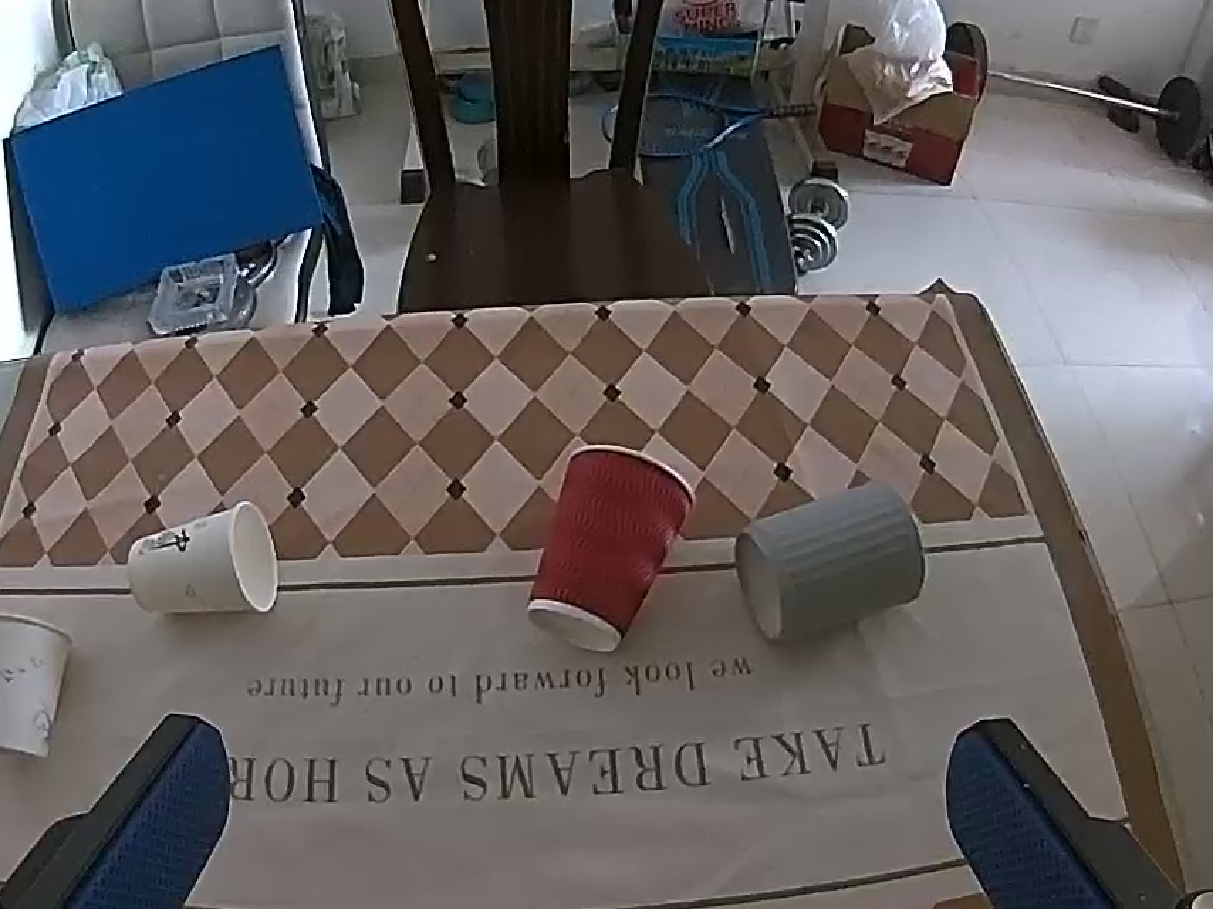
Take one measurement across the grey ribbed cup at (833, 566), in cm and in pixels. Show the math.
True size ≈ 7.9 cm
Edge pixels: (811, 503), (853, 622)
Apparent size = √((853 − 811)² + (622 − 503)²) = 126 px
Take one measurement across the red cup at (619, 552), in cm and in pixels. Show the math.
True size ≈ 7.1 cm
Edge pixels: (551, 527), (660, 568)
Apparent size = √((660 − 551)² + (568 − 527)²) = 116 px
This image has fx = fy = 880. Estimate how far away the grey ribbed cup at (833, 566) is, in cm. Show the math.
Distance = focal length × true size / apparent size = 880 × 7.9 / 126 = 55.2 cm
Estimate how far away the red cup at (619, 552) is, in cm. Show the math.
Distance = focal length × true size / apparent size = 880 × 7.1 / 116 = 53.9 cm
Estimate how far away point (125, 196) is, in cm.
109.0
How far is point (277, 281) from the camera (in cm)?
119.0
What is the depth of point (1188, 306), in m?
1.827
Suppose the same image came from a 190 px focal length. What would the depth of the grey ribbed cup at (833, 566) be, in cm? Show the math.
Distance = focal length × true size / apparent size = 190 × 7.9 / 126 = 11.9 cm
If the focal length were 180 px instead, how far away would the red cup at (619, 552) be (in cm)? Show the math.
Distance = focal length × true size / apparent size = 180 × 7.1 / 116 = 11.0 cm
